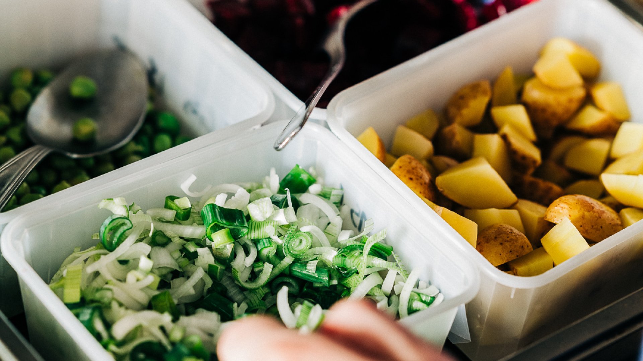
Which of the potato with skin near <585, 216> and pixel <82, 55> is at the greater distance from the camera? Tell me briefly.

pixel <82, 55>

I'd like the distance from the camera to the diced potato near <475, 186>. Tell me briefly.

45.3 cm.

what is distance of pixel <323, 258> to the camera
Tell me briefly.

Roughly 41.3 cm.

what depth is pixel <424, 227> at
Tell me briefly.

Depth: 41.5 cm.

Give me the direct distance from the potato with skin near <585, 216> to the diced potato near <475, 186>. Tell me briefly.

Around 5.2 cm.

